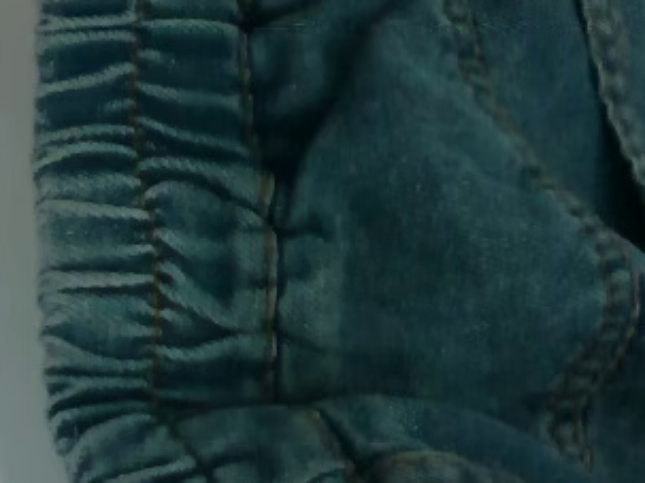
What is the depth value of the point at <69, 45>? 0.218 m
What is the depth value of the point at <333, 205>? 0.226 m
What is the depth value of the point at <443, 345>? 0.227 m
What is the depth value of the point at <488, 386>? 0.235 m
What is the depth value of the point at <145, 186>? 0.220 m
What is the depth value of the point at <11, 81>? 0.219 m
